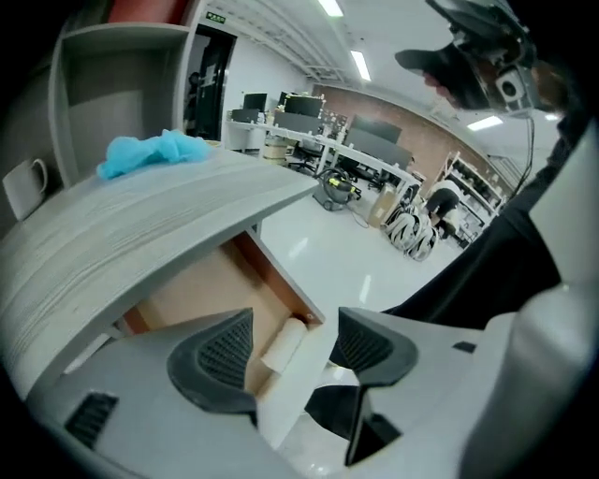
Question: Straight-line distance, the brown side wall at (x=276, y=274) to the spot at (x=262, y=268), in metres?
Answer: ~0.03 metres

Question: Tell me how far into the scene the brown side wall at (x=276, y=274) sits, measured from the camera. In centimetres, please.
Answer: ~21 centimetres

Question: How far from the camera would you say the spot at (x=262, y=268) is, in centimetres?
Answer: ~23 centimetres

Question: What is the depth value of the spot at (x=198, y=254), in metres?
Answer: ~0.08 metres

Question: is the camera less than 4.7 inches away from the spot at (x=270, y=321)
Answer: no

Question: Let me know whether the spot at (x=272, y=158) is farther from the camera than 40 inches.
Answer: yes

